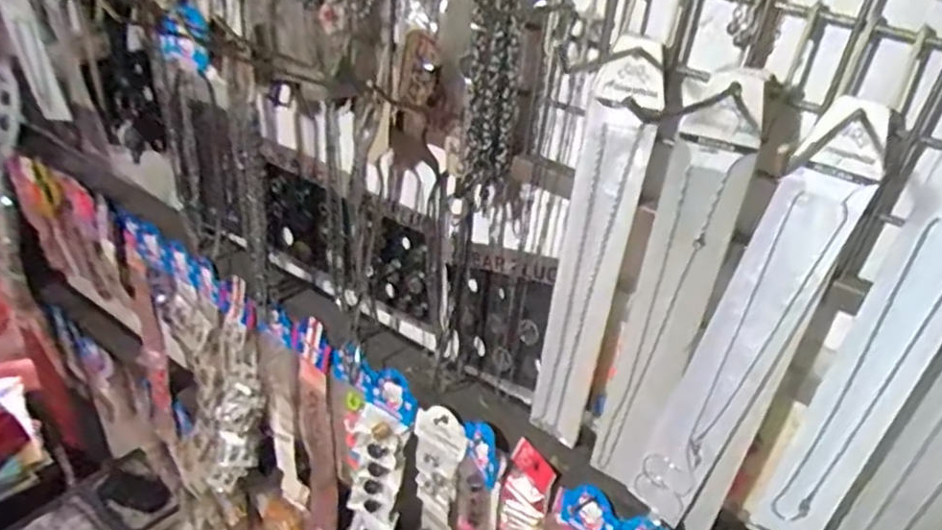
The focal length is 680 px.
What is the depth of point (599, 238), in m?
0.43
